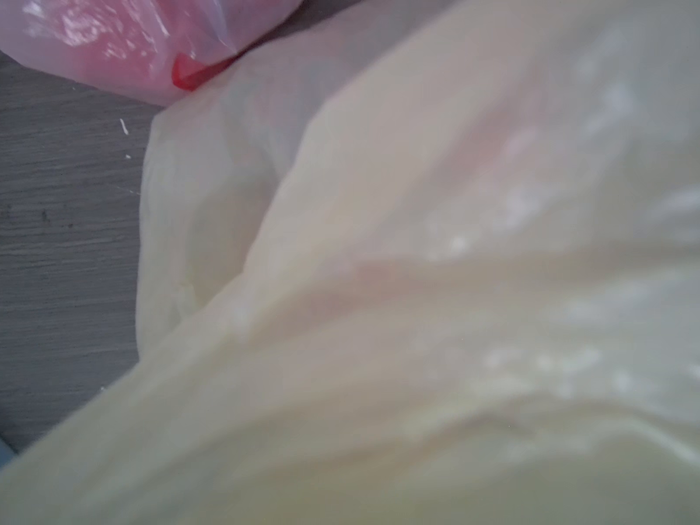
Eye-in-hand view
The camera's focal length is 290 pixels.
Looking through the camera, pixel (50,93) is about 18.1 centimeters away.
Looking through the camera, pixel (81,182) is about 18.3 centimeters away.
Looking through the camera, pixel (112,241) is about 18.5 centimeters away.
